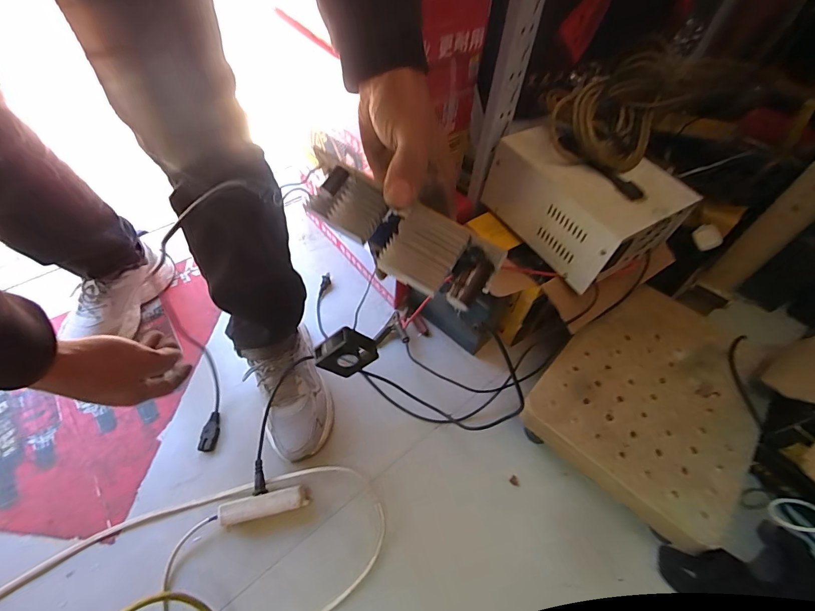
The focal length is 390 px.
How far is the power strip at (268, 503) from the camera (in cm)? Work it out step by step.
Endpoints: (217, 516), (307, 494)
Actual size ≈ 13.9 cm
Size in the image = √((307 - 217)² + (516 - 494)²) = 93 px
Depth = focal length × actual size / size in the image = 390 × 13.9 / 93 = 58.3 cm
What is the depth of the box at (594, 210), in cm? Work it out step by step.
Endpoints: (518, 131), (646, 252)
Actual size ≈ 30.9 cm
Size in the image = √((646 - 518)² + (252 - 131)²) = 176 px
Depth = focal length × actual size / size in the image = 390 × 30.9 / 176 = 68.5 cm
